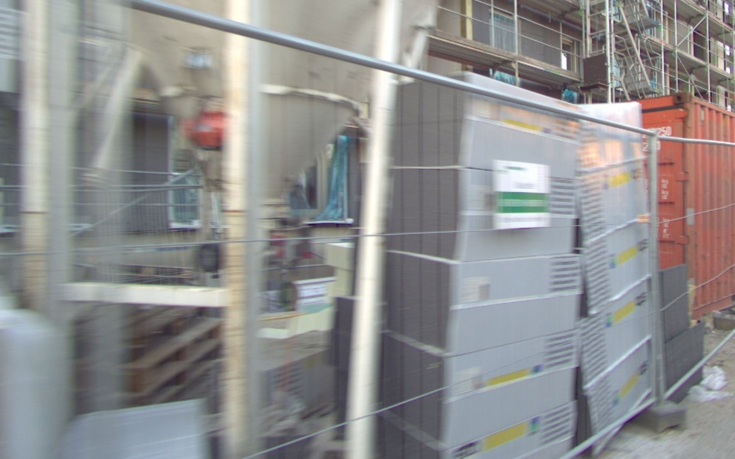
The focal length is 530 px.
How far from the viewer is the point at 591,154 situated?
119 inches

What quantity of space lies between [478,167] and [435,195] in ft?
1.10

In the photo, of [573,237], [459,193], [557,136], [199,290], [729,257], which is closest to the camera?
[459,193]

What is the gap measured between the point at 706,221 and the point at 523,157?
15.4ft

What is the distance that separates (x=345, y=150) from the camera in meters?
1.51

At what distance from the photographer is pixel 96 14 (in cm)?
127

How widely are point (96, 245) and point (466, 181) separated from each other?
7.34 meters

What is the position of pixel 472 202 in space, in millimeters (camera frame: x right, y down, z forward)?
(464, -117, 2288)

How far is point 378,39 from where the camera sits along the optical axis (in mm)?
1485

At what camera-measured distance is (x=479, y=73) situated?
7.22ft

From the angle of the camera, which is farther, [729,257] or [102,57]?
[729,257]

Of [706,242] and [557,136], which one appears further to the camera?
[706,242]

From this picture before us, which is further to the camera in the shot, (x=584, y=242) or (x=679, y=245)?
(x=679, y=245)

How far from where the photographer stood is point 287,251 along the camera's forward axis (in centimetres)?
348

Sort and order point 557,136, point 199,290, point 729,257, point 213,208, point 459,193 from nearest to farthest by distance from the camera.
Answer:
point 459,193 < point 557,136 < point 729,257 < point 199,290 < point 213,208

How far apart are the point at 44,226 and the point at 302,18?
186 centimetres

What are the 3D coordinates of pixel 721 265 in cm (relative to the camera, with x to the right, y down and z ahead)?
(448, 45, 634)

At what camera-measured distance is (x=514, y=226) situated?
249cm

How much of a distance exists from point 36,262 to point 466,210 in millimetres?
1992

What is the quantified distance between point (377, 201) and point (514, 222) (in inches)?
27.4

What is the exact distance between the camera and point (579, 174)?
9.44 feet

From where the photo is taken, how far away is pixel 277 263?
3856 millimetres

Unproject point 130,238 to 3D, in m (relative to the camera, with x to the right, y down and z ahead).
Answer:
(-3.61, 0.11, 8.41)
